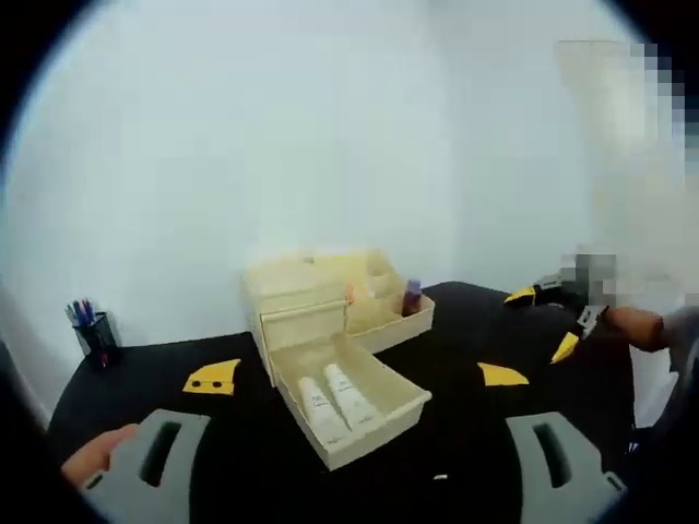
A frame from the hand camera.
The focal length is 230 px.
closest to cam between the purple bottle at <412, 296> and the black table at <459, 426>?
Closer: the black table
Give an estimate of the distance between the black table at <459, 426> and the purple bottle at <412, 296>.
28.5cm or so.
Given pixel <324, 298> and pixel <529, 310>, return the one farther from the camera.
Pixel <529, 310>.
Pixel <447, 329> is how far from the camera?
Around 46.7cm.
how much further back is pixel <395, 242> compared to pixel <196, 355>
Pixel <395, 242> is 31.3cm farther back.
